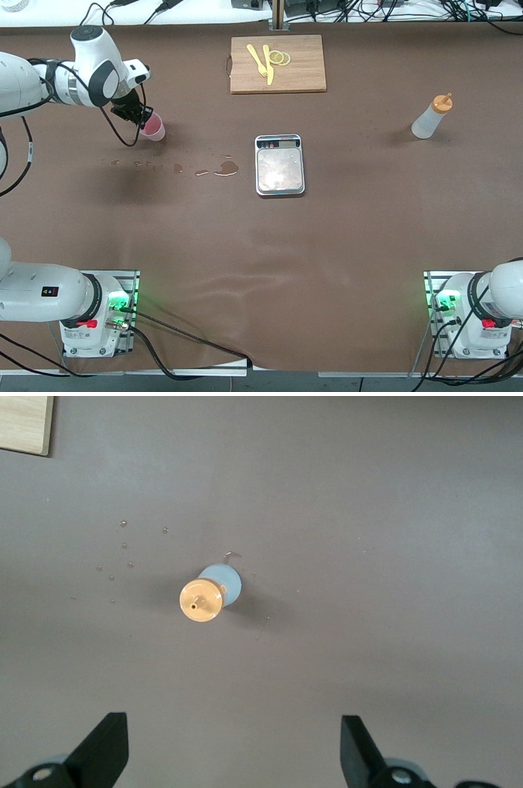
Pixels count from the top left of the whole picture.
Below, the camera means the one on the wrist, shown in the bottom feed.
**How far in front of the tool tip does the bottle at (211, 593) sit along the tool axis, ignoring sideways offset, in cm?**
28.7 centimeters

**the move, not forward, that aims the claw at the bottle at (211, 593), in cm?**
4.6 centimeters to the left, 2.2 centimeters up

